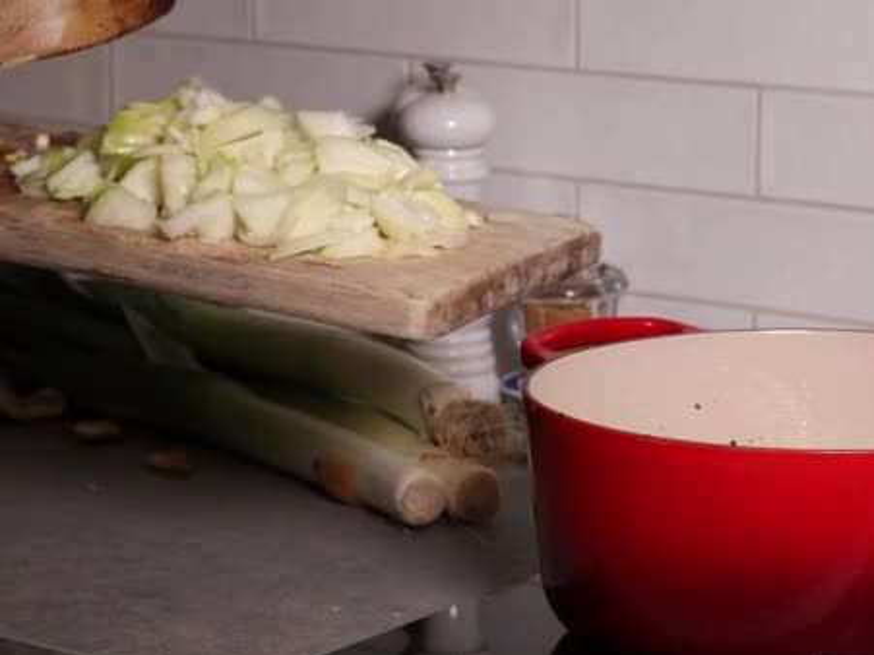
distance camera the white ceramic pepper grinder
1.82 m
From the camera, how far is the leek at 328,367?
1.66 m
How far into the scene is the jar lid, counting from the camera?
1.76 m
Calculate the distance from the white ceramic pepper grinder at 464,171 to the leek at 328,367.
0.20 m
